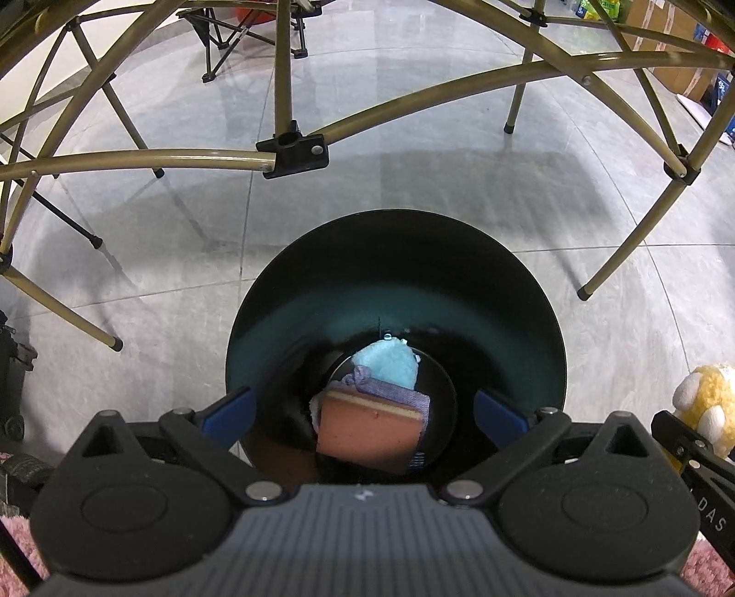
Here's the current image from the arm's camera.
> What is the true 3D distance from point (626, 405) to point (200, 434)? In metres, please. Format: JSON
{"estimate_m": 0.589}
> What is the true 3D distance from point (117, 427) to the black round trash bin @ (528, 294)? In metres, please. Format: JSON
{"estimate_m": 0.235}
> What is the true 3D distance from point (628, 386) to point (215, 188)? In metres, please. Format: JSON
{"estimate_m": 0.847}
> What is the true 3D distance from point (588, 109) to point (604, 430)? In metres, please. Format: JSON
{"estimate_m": 1.068}
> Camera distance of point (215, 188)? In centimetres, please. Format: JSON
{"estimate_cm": 62.2}
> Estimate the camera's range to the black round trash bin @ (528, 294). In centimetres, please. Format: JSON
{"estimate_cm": 21.7}
